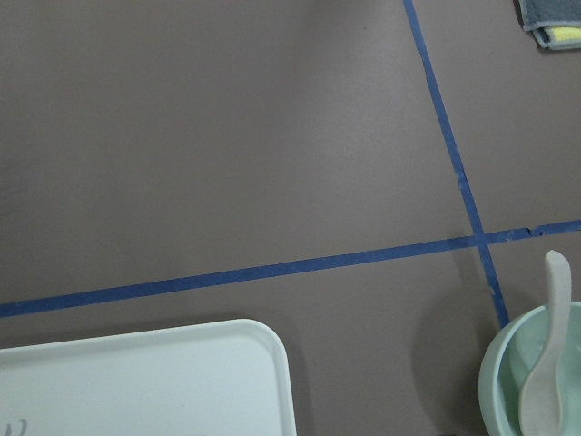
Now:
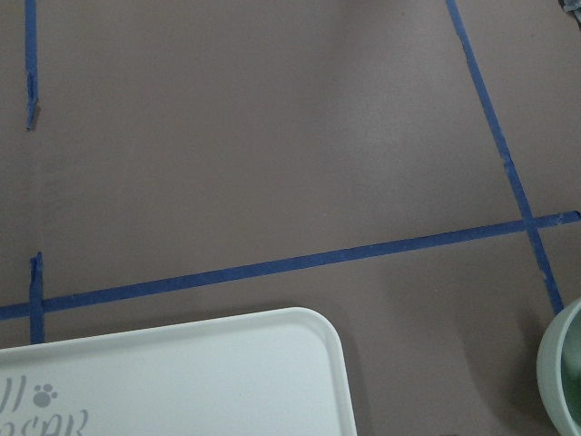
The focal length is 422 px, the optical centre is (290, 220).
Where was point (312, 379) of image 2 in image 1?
[258, 390]
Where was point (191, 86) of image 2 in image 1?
[149, 94]
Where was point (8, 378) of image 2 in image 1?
out of view
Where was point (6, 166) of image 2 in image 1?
out of view
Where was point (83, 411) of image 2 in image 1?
[22, 421]
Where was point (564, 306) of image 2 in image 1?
[507, 322]
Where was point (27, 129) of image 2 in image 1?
out of view
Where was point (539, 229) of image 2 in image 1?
[490, 245]
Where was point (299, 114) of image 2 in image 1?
[257, 125]
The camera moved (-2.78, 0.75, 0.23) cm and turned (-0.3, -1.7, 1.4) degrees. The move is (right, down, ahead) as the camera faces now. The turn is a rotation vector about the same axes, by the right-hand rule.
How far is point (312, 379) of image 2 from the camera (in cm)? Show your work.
Match in image 1: (258, 390)
Lens distortion: small
With the camera's turn undone = (258, 390) rotated by (0.3, 1.7, -1.4) degrees = (275, 388)
Shift in x = 275 - 312 = -37 px
Pixels from centre = 275 - 290 = -15 px
Depth = (focal length · move right - pixels from centre · move ahead) / shift = (422 · (-2.78) - (-15) · 0.23) / (-37) = (-1173.16 - (-3.45)) / (-37) = -1169.71 / (-37) = 31.6 cm
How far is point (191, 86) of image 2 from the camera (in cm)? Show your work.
Match in image 1: (149, 94)
Lens distortion: small
With the camera's turn undone = (149, 94) rotated by (0.3, 1.7, -1.4) degrees = (160, 96)
Shift in x = 160 - 191 = -31 px
Pixels from centre = 160 - 290 = -130 px
Depth = (focal length · move right - pixels from centre · move ahead) / shift = (422 · (-2.78) - (-130) · 0.23) / (-31) = (-1173.16 - (-29.9)) / (-31) = -1143.26 / (-31) = 36.9 cm
